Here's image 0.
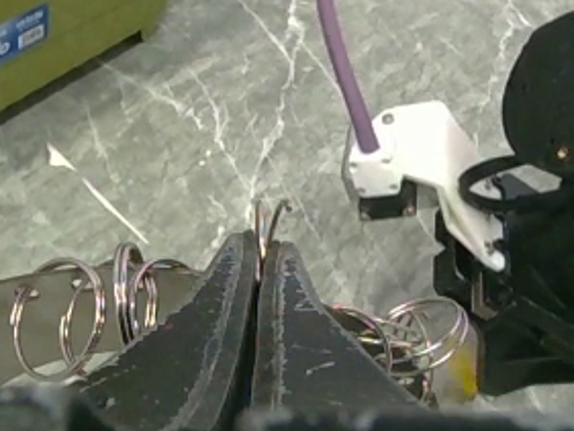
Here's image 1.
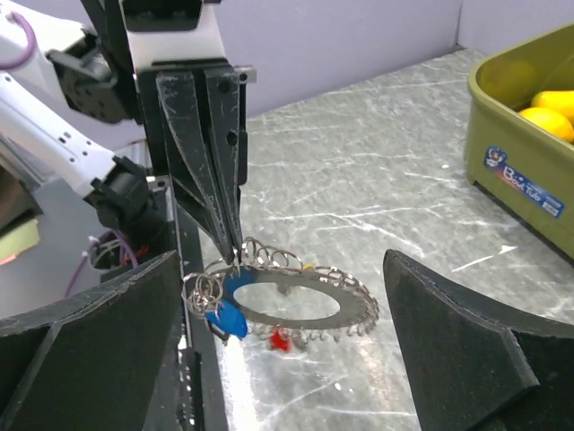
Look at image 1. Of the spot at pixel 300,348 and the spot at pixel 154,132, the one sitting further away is the spot at pixel 300,348.
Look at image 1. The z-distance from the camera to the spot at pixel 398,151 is 64 cm.
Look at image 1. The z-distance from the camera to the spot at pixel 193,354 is 46 cm.
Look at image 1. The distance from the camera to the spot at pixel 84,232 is 64 cm.
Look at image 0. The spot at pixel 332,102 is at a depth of 58 cm.
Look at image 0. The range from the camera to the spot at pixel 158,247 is 47 cm.
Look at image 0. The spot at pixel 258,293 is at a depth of 12 cm.
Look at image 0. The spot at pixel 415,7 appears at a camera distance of 68 cm.
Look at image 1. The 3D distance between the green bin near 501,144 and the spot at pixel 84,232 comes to 69 cm.
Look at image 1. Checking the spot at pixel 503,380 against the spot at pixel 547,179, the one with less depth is the spot at pixel 503,380.
